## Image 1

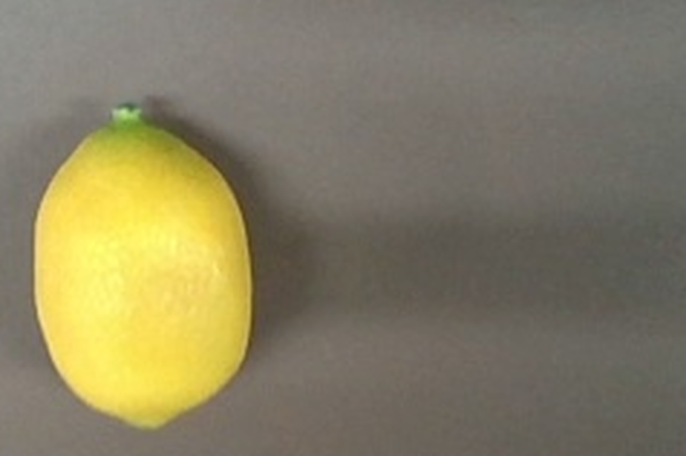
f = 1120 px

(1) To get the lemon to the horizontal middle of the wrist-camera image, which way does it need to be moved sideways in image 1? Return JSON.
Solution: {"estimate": "right"}
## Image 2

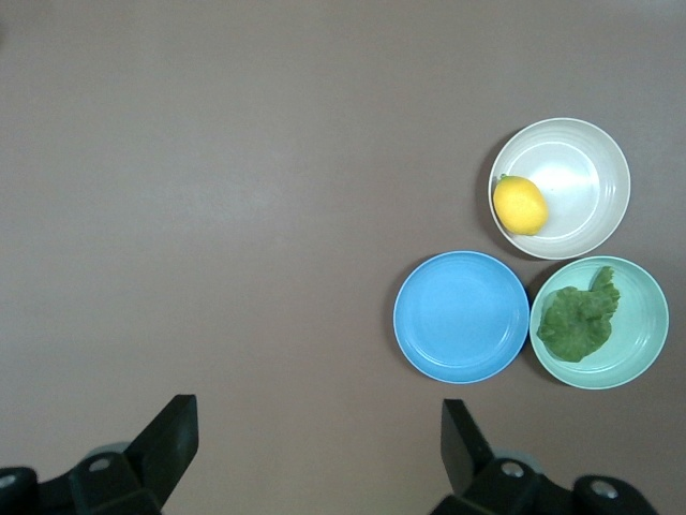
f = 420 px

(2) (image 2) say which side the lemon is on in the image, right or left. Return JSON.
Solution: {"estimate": "right"}
